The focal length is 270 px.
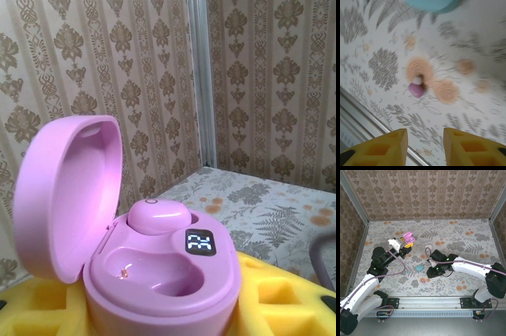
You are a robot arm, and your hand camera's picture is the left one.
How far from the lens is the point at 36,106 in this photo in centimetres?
53.6

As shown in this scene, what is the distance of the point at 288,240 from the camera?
1.831 feet

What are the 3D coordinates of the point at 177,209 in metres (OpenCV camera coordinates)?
(0.003, 0.013, 0.089)

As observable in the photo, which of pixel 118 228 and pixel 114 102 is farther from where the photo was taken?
pixel 114 102

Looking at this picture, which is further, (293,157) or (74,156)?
(293,157)

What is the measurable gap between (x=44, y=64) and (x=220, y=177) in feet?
1.877

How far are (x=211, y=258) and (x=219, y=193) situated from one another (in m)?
0.713

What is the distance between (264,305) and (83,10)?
2.166 feet

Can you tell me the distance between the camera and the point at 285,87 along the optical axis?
0.736m

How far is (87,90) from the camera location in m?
0.613

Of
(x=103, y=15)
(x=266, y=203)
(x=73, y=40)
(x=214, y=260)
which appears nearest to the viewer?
(x=214, y=260)

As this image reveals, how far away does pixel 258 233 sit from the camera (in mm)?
592

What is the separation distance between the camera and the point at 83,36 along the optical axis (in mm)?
582

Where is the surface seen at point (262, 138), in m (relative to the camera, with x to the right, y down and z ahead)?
(0.287, -0.090, 0.838)

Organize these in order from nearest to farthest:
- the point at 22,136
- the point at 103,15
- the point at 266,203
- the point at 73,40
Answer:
the point at 22,136 < the point at 73,40 < the point at 103,15 < the point at 266,203

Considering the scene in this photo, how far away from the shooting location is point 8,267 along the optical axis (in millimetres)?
548

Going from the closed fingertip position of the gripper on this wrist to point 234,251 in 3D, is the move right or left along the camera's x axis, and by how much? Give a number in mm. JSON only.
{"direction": "right", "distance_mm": 21}

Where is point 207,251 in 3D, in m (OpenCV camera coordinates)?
(0.010, 0.023, 0.074)

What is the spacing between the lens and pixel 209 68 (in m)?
0.862

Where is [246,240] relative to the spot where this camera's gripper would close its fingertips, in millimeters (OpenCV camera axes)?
(166, 117, 481)

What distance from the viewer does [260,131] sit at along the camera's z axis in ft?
2.735

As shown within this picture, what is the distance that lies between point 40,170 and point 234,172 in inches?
37.15

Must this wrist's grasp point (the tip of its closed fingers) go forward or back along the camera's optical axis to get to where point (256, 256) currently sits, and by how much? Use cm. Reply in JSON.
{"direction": "forward", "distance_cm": 43.8}

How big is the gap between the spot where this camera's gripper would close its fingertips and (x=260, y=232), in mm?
549

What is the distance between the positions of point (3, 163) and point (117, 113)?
0.289 m

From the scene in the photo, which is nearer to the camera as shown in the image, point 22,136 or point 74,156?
point 74,156

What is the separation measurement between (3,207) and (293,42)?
0.761 metres
